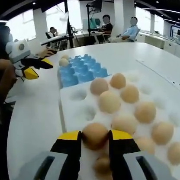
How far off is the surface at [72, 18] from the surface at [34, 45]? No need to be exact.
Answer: 231 centimeters
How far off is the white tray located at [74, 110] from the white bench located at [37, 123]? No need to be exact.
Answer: 11 centimeters
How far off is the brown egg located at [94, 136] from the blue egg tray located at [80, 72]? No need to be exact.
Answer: 22 centimeters
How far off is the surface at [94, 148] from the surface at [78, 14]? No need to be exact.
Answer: 498 centimeters
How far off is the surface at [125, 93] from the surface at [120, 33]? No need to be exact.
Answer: 456 centimeters
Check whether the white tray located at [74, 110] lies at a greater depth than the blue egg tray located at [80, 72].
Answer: No
